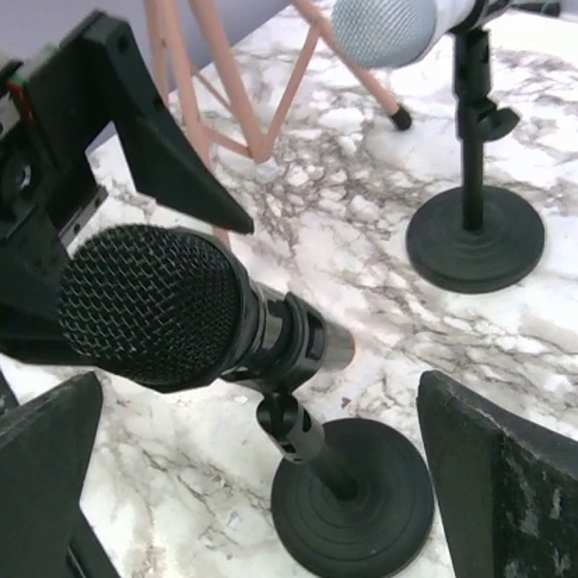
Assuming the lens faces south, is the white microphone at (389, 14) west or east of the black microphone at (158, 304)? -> West
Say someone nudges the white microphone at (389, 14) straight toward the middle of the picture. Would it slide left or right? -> Left
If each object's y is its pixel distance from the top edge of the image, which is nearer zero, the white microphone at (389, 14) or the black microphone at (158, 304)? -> The white microphone
